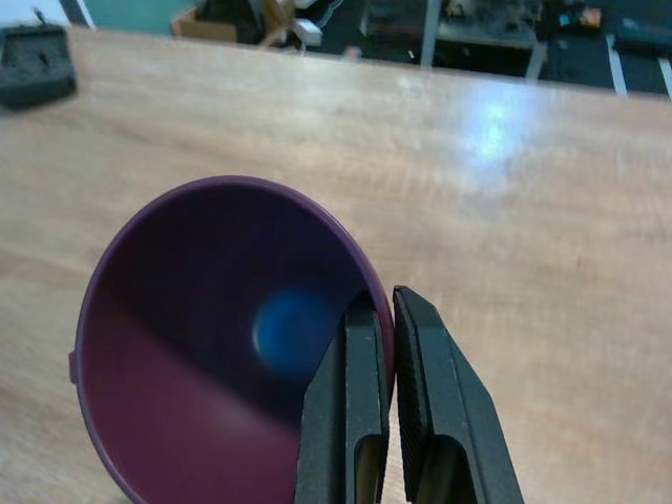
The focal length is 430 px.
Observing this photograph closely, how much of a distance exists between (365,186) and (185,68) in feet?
1.09

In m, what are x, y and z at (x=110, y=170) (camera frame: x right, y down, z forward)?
(-0.209, -0.069, 0.388)

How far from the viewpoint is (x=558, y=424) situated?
212 millimetres

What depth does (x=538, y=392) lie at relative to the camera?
0.22m

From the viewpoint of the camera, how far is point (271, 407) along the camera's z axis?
137 millimetres

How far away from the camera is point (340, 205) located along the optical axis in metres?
0.34

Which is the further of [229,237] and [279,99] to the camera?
[279,99]

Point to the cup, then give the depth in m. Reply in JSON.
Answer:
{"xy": [210, 335], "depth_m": 0.139}

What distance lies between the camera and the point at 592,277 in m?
0.28

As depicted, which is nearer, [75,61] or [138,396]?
[138,396]

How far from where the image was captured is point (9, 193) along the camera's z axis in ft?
1.21

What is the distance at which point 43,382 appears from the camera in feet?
0.78

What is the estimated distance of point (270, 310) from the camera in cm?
14.9

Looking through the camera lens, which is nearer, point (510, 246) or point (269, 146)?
point (510, 246)

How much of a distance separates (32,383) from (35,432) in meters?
0.03

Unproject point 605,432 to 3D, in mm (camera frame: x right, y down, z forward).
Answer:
(133, 92, 209)

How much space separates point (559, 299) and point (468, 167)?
0.14 metres

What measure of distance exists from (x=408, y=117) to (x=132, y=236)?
1.216ft
